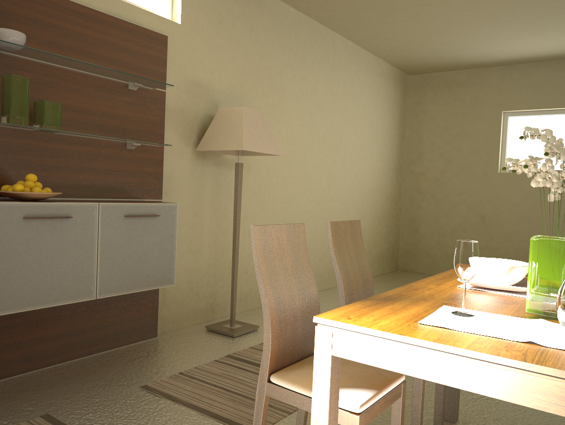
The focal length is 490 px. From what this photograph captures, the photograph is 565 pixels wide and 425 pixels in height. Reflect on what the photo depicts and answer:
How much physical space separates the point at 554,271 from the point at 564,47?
5.38 metres

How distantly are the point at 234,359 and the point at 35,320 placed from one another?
1.27 metres

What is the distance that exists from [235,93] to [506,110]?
4.23 meters

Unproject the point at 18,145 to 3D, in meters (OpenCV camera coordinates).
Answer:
(-1.51, -0.38, 2.82)

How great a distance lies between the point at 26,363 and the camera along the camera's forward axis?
2939 millimetres

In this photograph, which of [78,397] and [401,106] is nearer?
[78,397]

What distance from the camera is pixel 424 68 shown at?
7109mm

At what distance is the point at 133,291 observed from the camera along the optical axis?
3.12m

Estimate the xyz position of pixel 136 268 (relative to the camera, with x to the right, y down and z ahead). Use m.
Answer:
(-0.93, 0.35, 3.12)

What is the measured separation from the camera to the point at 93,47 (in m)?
3.16

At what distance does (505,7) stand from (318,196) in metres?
2.63

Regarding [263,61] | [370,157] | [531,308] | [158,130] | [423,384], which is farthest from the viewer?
[370,157]

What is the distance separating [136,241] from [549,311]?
235cm

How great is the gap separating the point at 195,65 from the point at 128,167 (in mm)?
1066

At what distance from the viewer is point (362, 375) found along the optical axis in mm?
1834

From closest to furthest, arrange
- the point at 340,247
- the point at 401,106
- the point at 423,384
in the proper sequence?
the point at 423,384 < the point at 340,247 < the point at 401,106

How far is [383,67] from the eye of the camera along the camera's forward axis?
22.2 feet

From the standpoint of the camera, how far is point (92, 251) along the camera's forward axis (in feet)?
9.38

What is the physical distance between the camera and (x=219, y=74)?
417 centimetres

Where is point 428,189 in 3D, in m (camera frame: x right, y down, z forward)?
(2.18, -0.34, 7.38)

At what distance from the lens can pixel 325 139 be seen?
5655 mm

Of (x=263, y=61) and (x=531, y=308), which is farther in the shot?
(x=263, y=61)
